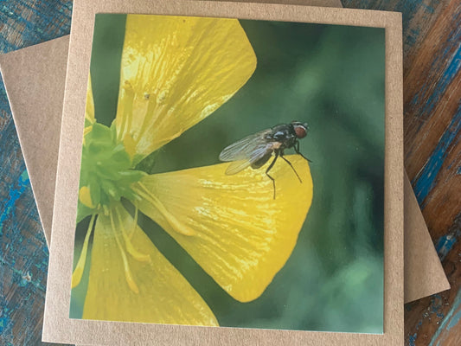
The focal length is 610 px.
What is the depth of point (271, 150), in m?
0.24
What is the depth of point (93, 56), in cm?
25.2
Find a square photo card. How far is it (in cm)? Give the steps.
Pixel: (231, 175)
Edge pixels: (220, 19), (244, 325)
Size in pixels = √((244 - 220)² + (325 - 19)²) = 307 px
Actual size ≈ 12.3 cm
Distance = focal length · actual size / size in pixels = 610 · 12.3 / 307 = 24.4 cm
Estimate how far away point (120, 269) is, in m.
0.24
